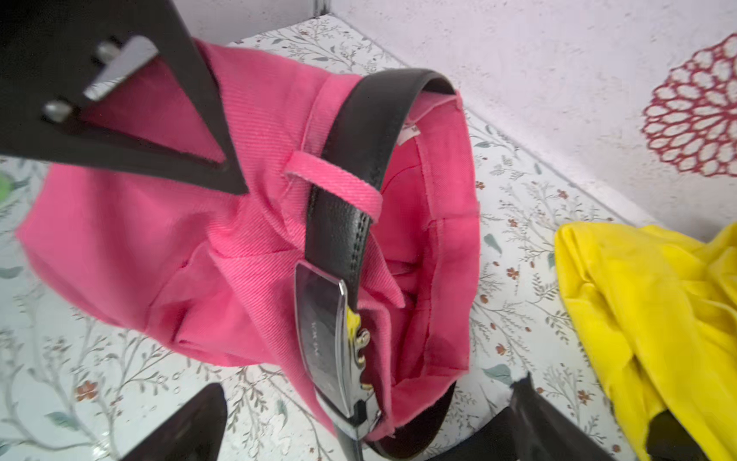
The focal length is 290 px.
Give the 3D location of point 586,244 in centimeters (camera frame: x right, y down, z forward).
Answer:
(29.4, 1.7, 38.9)

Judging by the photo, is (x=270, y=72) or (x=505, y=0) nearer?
(x=270, y=72)

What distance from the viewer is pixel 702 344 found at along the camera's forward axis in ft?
0.905

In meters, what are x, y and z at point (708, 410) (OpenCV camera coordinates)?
(0.302, 0.149, 0.254)

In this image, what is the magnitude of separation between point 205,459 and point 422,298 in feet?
0.777

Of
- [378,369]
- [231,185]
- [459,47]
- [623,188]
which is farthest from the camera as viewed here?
[459,47]

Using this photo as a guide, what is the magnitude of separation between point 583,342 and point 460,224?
0.222 meters

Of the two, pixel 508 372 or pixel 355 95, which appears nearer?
pixel 355 95

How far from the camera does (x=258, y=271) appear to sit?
0.148 meters

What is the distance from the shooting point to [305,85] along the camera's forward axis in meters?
0.137

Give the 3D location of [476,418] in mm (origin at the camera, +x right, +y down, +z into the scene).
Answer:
(110, 177, 290)

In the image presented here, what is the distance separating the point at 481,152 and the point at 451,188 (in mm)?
283

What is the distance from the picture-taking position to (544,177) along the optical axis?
19.58 inches

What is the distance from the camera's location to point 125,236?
0.143 m

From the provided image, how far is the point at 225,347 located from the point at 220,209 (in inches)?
4.85

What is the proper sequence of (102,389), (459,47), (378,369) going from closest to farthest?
1. (378,369)
2. (102,389)
3. (459,47)

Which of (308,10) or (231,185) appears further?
(308,10)

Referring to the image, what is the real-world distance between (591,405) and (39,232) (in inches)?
18.54

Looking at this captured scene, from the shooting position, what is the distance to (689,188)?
1.437 ft

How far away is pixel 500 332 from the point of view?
34.2cm

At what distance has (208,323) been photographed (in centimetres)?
20.6

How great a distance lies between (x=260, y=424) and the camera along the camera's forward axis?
258mm

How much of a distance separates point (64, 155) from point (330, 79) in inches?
4.10
